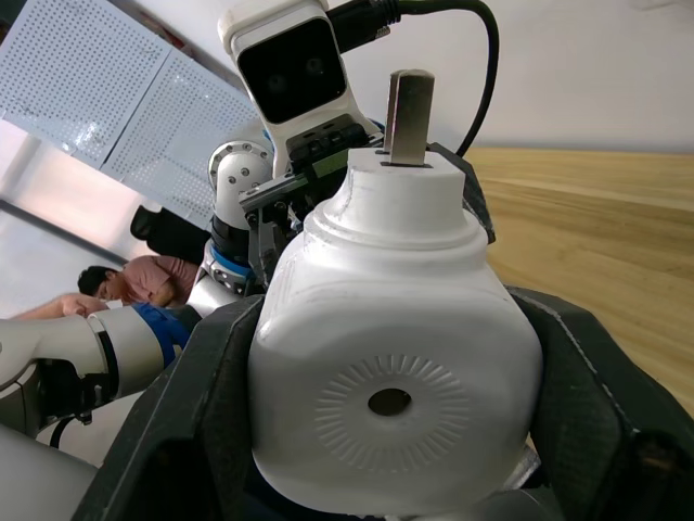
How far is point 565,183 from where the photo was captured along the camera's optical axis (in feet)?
1.576

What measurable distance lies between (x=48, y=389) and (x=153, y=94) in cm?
126.6

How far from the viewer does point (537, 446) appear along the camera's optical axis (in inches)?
3.19

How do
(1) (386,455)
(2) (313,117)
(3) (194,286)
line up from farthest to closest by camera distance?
(3) (194,286) > (2) (313,117) > (1) (386,455)

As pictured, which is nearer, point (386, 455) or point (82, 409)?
point (386, 455)

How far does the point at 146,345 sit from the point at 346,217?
0.278 metres

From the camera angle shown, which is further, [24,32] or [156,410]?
[24,32]

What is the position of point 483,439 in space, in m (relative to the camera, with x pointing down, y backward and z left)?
(0.035, -0.082, -0.026)

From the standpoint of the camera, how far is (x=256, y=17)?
162 mm

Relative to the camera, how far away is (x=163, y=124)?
1343 mm

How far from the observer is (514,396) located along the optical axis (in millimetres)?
77

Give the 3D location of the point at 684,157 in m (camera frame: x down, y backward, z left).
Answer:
(-0.093, -0.375, -0.305)

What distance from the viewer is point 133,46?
1249 millimetres

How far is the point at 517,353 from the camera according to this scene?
0.074m

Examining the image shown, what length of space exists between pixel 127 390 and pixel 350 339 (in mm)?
284

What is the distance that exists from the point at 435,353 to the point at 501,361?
12 millimetres

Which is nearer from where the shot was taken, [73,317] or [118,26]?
[73,317]

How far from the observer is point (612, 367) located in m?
0.064

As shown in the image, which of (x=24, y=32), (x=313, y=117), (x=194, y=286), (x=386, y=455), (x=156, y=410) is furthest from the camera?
(x=24, y=32)

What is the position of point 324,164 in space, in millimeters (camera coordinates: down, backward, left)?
(-44, -195, 10)

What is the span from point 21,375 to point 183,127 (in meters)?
1.255

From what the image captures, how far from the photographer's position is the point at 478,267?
8.0 cm

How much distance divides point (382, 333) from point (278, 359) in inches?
0.73
